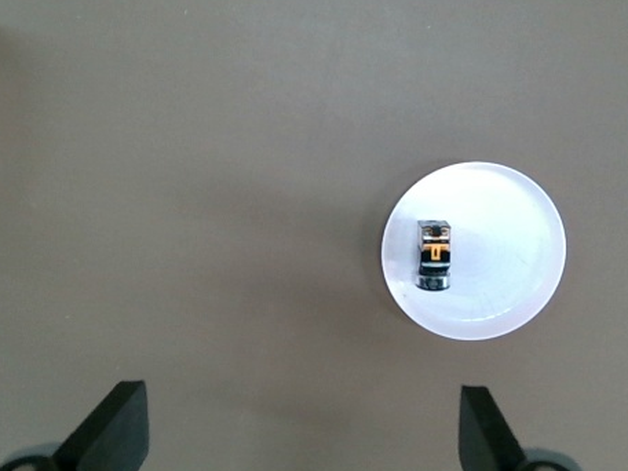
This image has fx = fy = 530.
The spot at pixel (413, 156) — depth in centimetres? -> 53.5 centimeters
What is the distance between the camera and the spot at pixel (269, 466) in centimetres? -> 61.5 centimeters
From this vantage point, how far off is the spot at pixel (479, 61) in centimetres? -> 51.1 centimeters
